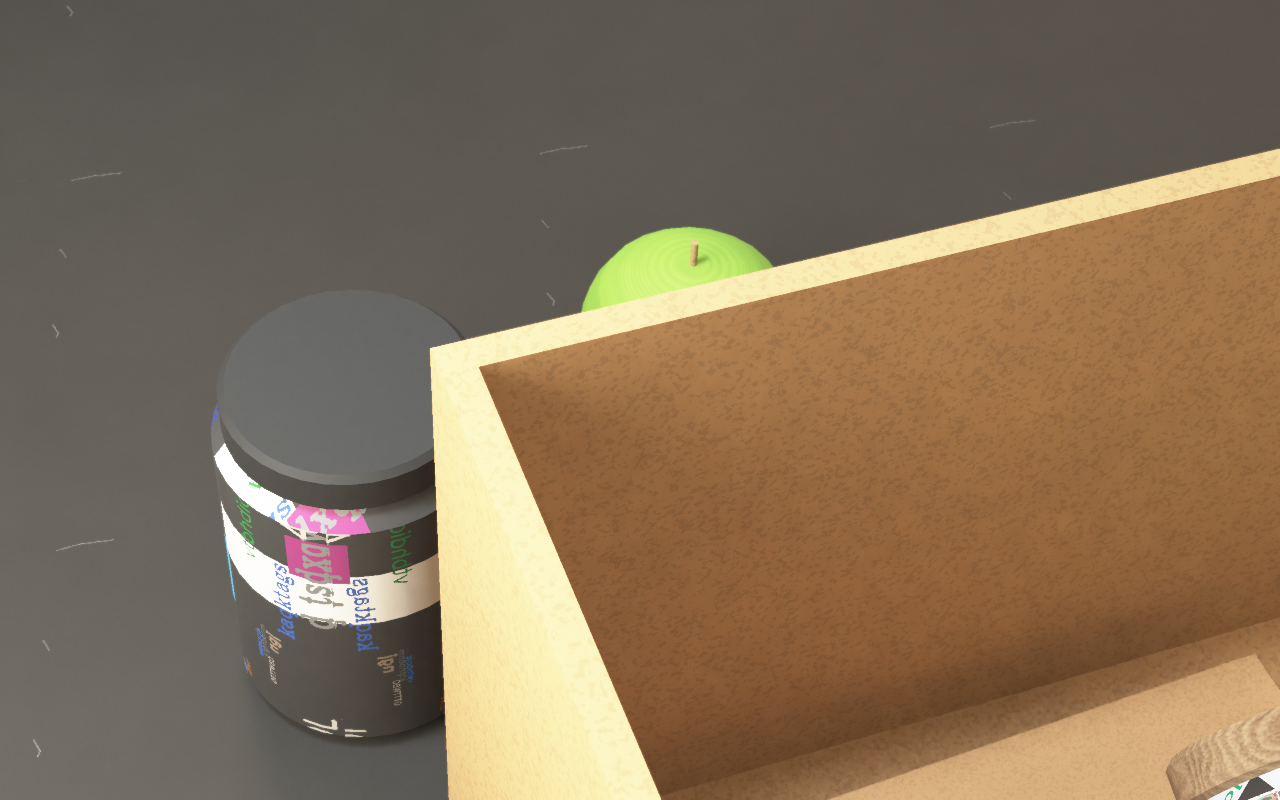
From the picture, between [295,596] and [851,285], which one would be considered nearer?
[851,285]

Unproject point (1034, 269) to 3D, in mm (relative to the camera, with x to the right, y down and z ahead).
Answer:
(102, -34, 639)

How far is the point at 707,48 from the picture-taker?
1008 mm

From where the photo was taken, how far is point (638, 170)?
95.9 centimetres

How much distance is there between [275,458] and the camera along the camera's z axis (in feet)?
2.265

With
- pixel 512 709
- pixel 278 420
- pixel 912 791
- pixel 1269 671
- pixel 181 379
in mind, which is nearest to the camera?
pixel 512 709

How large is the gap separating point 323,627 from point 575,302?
0.217 m

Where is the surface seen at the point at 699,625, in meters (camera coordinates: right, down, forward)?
(0.017, 0.064, 0.706)

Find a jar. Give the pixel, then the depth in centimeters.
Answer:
[335,509], 69.6 centimeters

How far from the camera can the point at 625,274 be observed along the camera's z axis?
0.832m

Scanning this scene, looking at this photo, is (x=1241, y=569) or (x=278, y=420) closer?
(x=278, y=420)

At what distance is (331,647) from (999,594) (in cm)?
20.2

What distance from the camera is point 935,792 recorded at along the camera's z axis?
2.446 ft

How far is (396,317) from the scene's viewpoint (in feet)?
2.388

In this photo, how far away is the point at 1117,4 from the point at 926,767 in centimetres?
41.3

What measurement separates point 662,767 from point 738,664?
49 mm

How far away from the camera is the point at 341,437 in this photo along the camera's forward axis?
696 mm

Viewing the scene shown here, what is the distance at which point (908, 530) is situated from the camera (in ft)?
2.321
